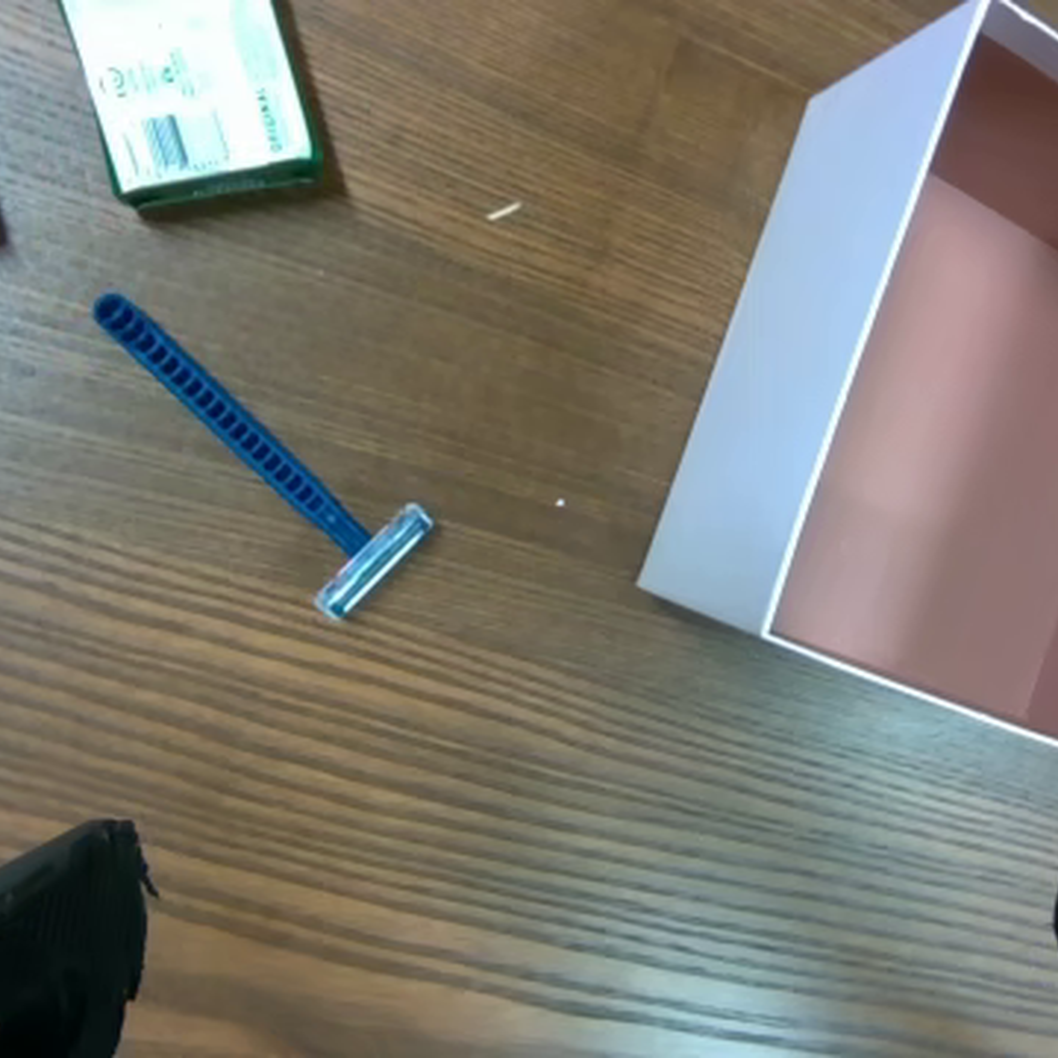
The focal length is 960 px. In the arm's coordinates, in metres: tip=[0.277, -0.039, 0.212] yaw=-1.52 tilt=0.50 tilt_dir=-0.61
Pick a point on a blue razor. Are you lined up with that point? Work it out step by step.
Blue razor: at (374, 553)
Spot straight below the gripper: (380, 587)
Error right in the image ≈ -0.003 m
Error up in the image ≈ 0.012 m
Image right, in the arm's axes = (cos(yaw), sin(yaw)) = (cos(-1.52), sin(-1.52)) = (0.051, -0.999)
Image up, in the arm's axes = (-sin(yaw), cos(yaw)) = (0.999, 0.051)
Move = error right × image right + error up × image up = -0.003 × (0.051, -0.999) + 0.012 × (0.999, 0.051) = (0.012, 0.004) m
Goal = tip + move = (0.277, -0.039) + (0.012, 0.004) = (0.289, -0.035) m
Length of the move = √(0.012² + 0.004²) = 0.013 m
Lined up (within 0.02 m)? 0.013 < 0.02, so yes
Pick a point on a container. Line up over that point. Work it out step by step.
Container: at (994, 504)
Spot straight below the gripper: (380, 587)
Error right in the image ≈ 0.244 m
Error up in the image ≈ 0.027 m
Image right, in the arm's axes = (cos(yaw), sin(yaw)) = (cos(-1.52), sin(-1.52)) = (0.051, -0.999)
Image up, in the arm's axes = (-sin(yaw), cos(yaw)) = (0.999, 0.051)
Move = error right × image right + error up × image up = 0.244 × (0.051, -0.999) + 0.027 × (0.999, 0.051) = (0.039, -0.242) m
Goal = tip + move = (0.277, -0.039) + (0.039, -0.242) = (0.316, -0.281) m
Length of the move = √(0.039² + (-0.242)²) = 0.245 m
Already lined up (within 0.02 m)? 0.245 ≥ 0.02, so no
